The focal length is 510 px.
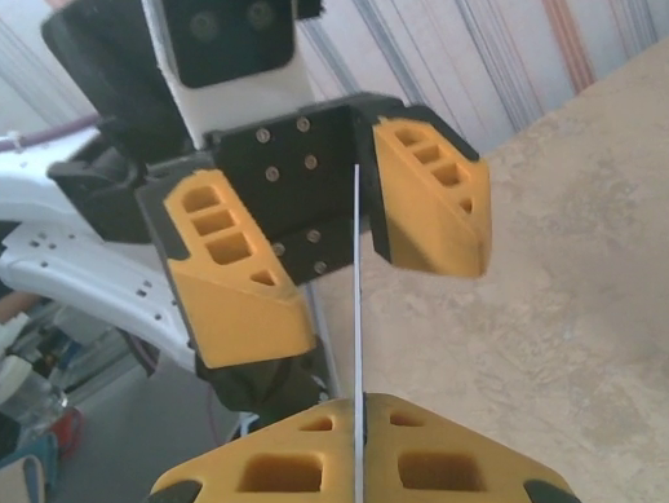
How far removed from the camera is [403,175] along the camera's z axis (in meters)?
0.169

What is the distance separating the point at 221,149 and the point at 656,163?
0.489 metres

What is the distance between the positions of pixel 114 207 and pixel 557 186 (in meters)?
0.460

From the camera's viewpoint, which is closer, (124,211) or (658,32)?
(124,211)

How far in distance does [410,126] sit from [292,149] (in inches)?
1.73

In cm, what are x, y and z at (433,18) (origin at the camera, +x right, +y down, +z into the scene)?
(13.2, -30.9, 66.0)

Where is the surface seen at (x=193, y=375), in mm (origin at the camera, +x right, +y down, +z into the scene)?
(-195, 171, 720)

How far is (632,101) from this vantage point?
0.590 meters

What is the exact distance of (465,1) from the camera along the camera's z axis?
2.146 ft

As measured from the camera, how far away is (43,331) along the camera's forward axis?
1126mm

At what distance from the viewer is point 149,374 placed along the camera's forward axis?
0.790 meters

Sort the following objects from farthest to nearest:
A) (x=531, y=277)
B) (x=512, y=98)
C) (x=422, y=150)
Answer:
(x=512, y=98)
(x=531, y=277)
(x=422, y=150)

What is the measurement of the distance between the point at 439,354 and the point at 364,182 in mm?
322

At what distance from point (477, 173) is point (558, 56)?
2.172ft

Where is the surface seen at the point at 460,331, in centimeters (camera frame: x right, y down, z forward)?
(12.3, 7.7, 49.1)

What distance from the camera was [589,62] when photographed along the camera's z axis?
28.08 inches

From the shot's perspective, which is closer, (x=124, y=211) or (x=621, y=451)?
(x=124, y=211)

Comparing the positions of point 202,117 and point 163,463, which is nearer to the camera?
point 202,117

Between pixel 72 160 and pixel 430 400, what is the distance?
1.113ft

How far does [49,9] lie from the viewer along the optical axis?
0.607 m

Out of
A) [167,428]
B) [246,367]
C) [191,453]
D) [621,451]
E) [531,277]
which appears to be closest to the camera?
[621,451]

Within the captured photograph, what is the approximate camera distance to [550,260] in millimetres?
488

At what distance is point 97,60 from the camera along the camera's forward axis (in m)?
0.230
